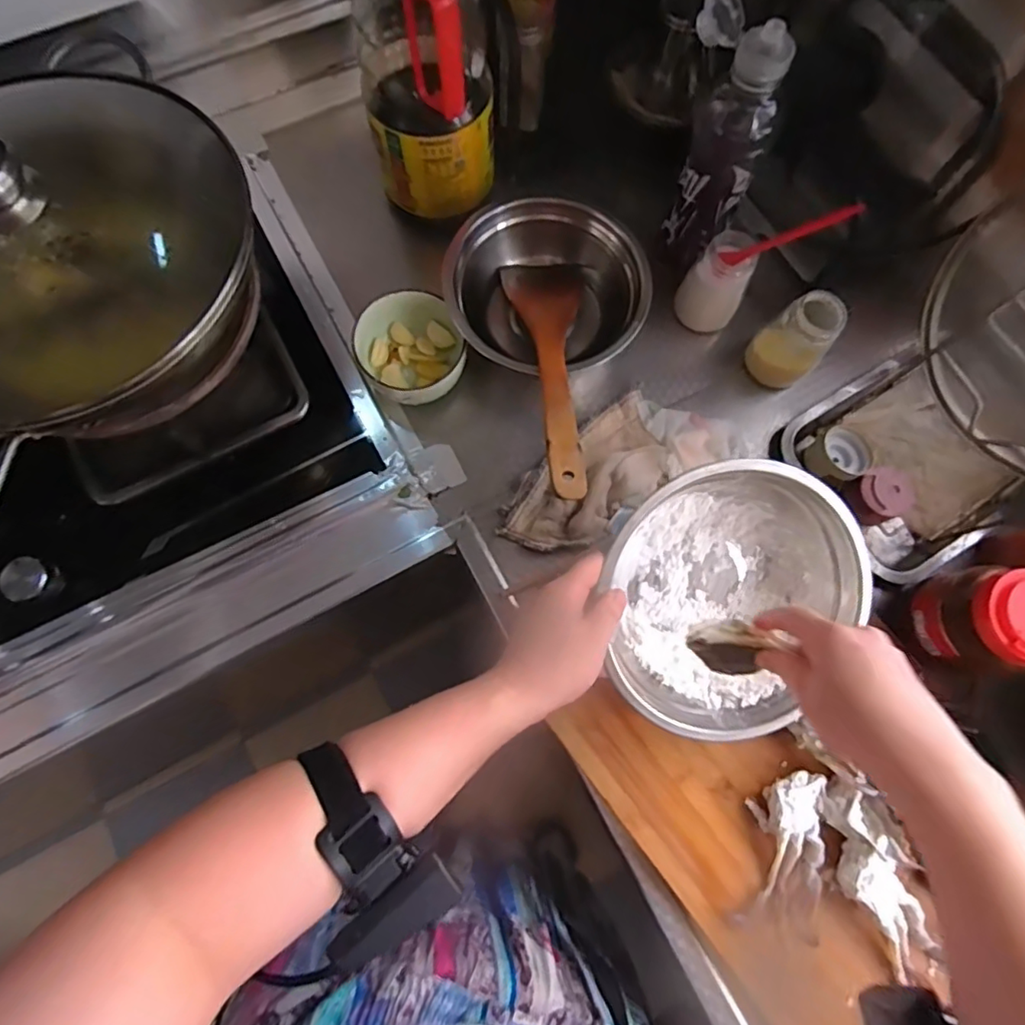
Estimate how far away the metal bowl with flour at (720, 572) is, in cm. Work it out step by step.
Edge pixels: (735, 459), (735, 742)
Physical size ≈ 23.2 cm
Size in the image = 742 - 459 = 283 px
Focal length ≈ 580 px
Depth = focal length × physical size / size in the image = 580 × 23.2 / 283 = 47.5 cm
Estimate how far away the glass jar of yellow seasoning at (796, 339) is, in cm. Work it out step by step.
Edge pixels: (752, 379), (842, 301)
Physical size ≈ 11.7 cm
Size in the image = √((842 - 752)² + (379 - 301)²) = 119 px
Depth = focal length × physical size / size in the image = 580 × 11.7 / 119 = 57.0 cm
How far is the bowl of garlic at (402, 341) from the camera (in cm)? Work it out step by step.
Edge pixels: (410, 290), (410, 406)
Physical size ≈ 11.3 cm
Size in the image = 406 - 290 = 116 px
Depth = focal length × physical size / size in the image = 580 × 11.3 / 116 = 56.5 cm
